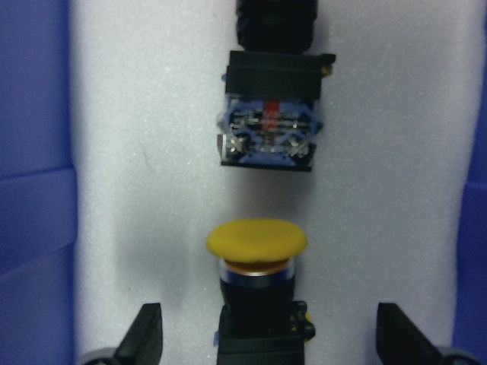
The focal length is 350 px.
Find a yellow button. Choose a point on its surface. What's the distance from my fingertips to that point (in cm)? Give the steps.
Where the fingertips would meet: at (272, 310), depth ≈ 16.0 cm
Yellow button: at (254, 239), depth ≈ 13.5 cm
Ahead = object depth - fingertip depth = 13.5 - 16.0 = -2.5 cm
Right of the fingertips ≈ -0.9 cm
Down from the fingertips ≈ -3.6 cm
Straight-line distance = sqrt(ahead^2 + right^2 + down^2) = sqrt((-2.5)^2 + (-0.9)^2 + (-3.6)^2) = 4.5 cm
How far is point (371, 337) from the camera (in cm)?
16.2
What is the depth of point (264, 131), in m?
0.121
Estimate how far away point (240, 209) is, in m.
0.157
